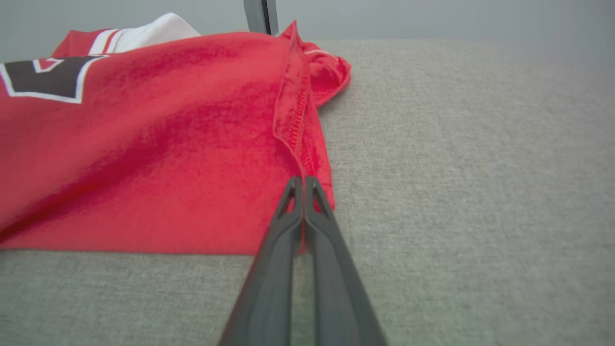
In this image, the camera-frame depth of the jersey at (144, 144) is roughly 11.6 cm.
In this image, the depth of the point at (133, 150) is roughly 11.4 cm.
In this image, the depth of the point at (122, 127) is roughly 11.4 cm.
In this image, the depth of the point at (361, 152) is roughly 13.8 cm.
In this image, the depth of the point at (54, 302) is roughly 9.2 cm.
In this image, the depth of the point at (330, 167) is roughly 12.4 cm.
